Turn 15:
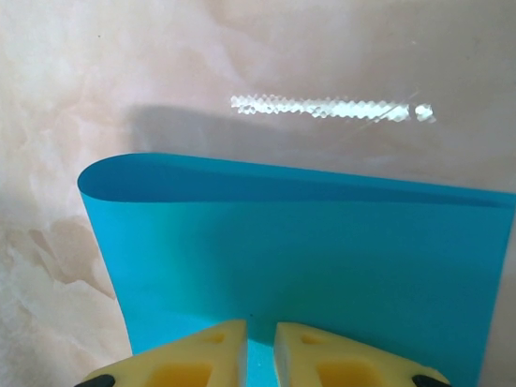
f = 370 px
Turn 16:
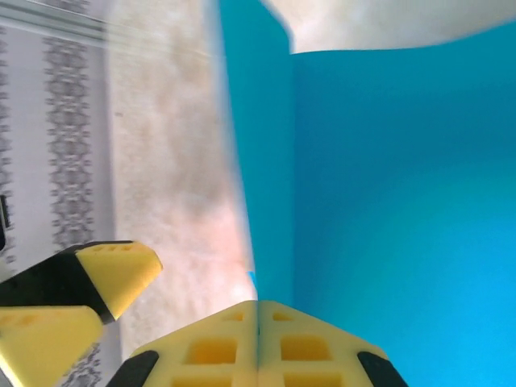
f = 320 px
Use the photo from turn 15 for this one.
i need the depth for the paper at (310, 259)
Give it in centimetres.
7.9 cm

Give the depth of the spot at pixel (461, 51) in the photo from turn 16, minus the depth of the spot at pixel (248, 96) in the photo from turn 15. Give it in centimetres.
5.2 cm

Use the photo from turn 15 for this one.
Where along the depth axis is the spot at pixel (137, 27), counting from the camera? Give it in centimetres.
8.8 cm

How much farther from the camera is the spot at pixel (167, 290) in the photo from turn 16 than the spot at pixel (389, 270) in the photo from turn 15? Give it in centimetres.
32.7 cm

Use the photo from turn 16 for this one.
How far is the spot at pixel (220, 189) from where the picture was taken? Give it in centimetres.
28.5 cm

